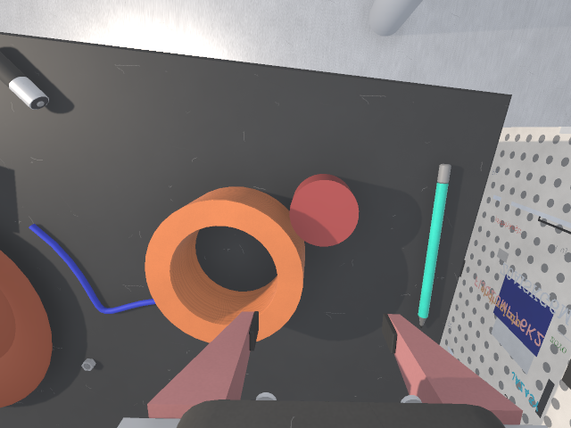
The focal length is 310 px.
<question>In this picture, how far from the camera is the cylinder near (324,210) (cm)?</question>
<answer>It's 22 centimeters away.</answer>
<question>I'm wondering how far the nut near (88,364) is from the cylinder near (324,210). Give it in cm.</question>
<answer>27 centimeters</answer>
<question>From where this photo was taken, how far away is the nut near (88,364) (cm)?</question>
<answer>Depth: 30 centimeters.</answer>
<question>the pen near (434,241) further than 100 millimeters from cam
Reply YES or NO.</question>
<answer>YES</answer>
